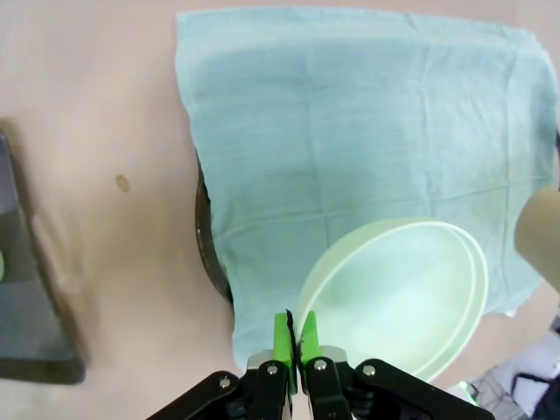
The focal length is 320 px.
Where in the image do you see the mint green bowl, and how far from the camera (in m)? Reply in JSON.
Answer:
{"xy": [402, 297], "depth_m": 0.173}

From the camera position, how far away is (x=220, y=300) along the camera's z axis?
0.284m

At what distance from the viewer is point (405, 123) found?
0.894ft

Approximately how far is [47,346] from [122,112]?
250 millimetres

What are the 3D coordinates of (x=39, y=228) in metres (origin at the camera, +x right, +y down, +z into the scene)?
(-0.207, 0.011, 0.226)

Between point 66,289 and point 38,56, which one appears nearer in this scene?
point 38,56

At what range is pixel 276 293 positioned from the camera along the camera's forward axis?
28.1cm

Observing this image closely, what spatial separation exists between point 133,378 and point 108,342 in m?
0.054

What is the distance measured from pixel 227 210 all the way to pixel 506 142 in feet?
1.095

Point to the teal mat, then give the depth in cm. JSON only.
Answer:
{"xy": [367, 131], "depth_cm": 26.4}

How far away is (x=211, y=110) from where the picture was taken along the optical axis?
0.739 feet

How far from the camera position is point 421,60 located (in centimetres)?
24.7

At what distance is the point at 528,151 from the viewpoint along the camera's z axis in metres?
0.316

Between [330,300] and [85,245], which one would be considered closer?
[330,300]

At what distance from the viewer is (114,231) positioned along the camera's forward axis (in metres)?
0.244

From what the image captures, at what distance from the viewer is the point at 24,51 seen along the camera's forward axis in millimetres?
181

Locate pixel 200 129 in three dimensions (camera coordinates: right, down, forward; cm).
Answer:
(-5.6, -6.5, 22.8)

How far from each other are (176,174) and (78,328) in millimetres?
185

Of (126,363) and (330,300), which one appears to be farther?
(126,363)

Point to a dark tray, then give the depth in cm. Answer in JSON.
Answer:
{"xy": [203, 245], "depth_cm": 25.9}
